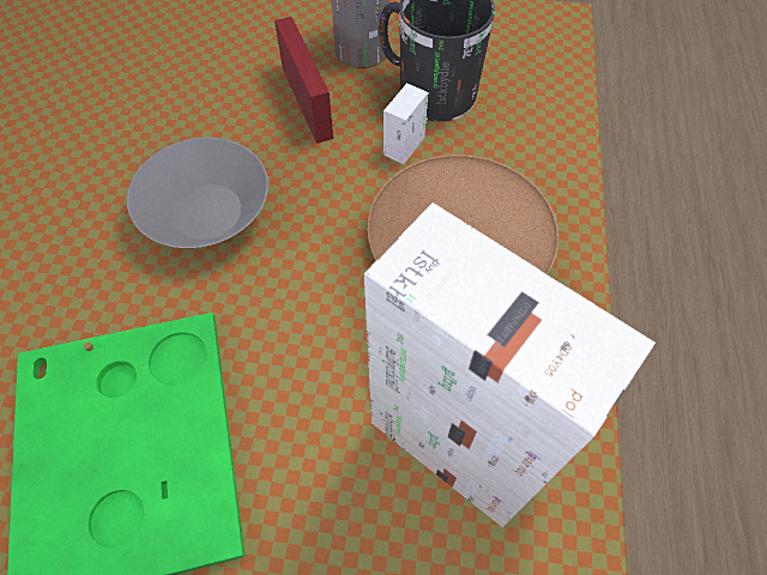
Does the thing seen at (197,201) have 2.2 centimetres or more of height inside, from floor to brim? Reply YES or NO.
YES
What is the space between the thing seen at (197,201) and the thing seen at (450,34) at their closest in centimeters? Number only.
18.7
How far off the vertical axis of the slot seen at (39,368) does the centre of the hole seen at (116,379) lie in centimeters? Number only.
7.0
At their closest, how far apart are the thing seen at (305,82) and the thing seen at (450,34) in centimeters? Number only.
8.5
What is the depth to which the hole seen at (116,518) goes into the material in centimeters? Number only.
0.5
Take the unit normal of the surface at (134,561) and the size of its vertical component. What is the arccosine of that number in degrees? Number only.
0
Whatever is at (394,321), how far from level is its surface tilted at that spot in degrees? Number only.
90
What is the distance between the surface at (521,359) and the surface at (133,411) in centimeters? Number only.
37.2
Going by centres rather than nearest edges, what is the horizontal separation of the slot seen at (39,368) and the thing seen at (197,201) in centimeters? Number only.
21.4
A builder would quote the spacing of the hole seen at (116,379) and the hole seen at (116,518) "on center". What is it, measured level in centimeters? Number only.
11.8
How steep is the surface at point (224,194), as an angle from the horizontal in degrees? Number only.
1
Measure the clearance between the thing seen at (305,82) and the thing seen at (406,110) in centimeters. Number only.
6.1
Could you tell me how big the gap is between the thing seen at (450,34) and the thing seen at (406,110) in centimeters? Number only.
2.2
